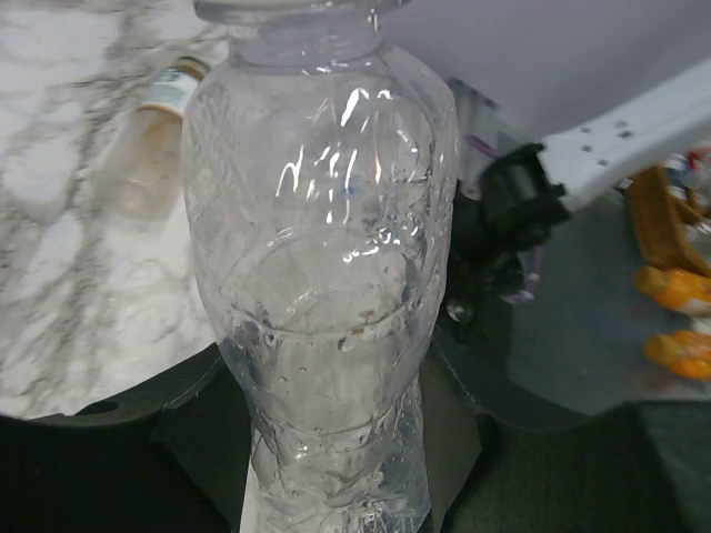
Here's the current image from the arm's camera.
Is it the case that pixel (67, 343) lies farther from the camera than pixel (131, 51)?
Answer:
no
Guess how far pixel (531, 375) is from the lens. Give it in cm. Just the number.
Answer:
49
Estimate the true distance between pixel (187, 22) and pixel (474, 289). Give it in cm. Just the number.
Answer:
44
